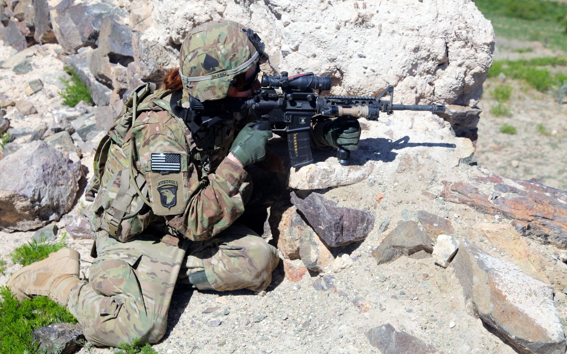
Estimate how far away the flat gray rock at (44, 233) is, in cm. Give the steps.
Opposite edges: (31, 241), (57, 228)
Real span ~ 28.7 cm
Span in pixels = sqrt((57 - 31)**2 + (241 - 228)**2) = 29 px
Focal length ~ 440 px
Distance from the camera = focal length * real span / span in pixels = 440 * 28.7 / 29 = 435.4 cm
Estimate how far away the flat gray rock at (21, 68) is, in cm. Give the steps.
Opposite edges: (14, 72), (31, 63)
Real span ~ 27.8 cm
Span in pixels = sqrt((31 - 14)**2 + (72 - 63)**2) = 19 px
Distance from the camera = focal length * real span / span in pixels = 440 * 27.8 / 19 = 643.8 cm
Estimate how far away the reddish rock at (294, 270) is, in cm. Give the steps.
Opposite edges: (284, 270), (307, 270)
Real span ~ 20.2 cm
Span in pixels = 307 - 284 = 23 px
Distance from the camera = focal length * real span / span in pixels = 440 * 20.2 / 23 = 386.4 cm
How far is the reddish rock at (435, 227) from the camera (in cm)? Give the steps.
Opposite edges: (417, 216), (453, 230)
Real span ~ 29.1 cm
Span in pixels = sqrt((453 - 417)**2 + (230 - 216)**2) = 39 px
Distance from the camera = focal length * real span / span in pixels = 440 * 29.1 / 39 = 328.3 cm
